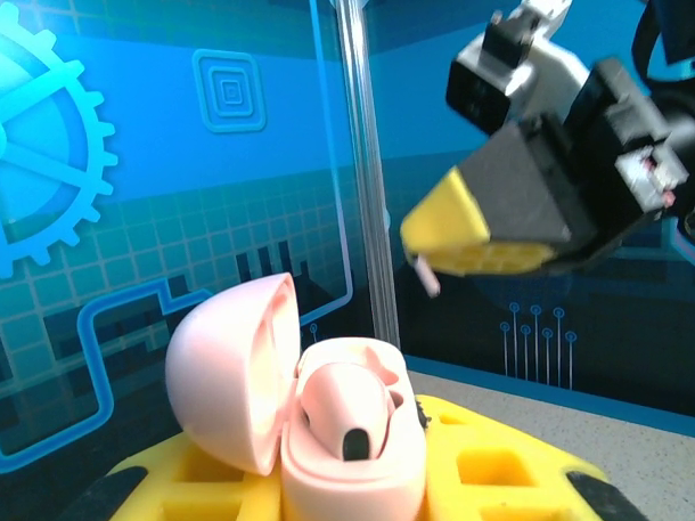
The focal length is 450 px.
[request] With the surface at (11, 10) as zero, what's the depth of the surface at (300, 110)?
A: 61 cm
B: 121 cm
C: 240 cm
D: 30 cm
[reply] D
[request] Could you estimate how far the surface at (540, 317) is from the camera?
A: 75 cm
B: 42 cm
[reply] A
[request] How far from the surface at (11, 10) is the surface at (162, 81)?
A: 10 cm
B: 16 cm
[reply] B
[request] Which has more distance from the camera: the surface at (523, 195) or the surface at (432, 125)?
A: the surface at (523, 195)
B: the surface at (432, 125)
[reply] B
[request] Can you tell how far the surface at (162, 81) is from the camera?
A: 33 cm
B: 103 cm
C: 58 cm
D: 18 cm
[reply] C
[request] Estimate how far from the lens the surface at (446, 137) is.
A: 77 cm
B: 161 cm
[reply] A
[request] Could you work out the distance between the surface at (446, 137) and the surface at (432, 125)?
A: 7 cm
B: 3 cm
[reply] B
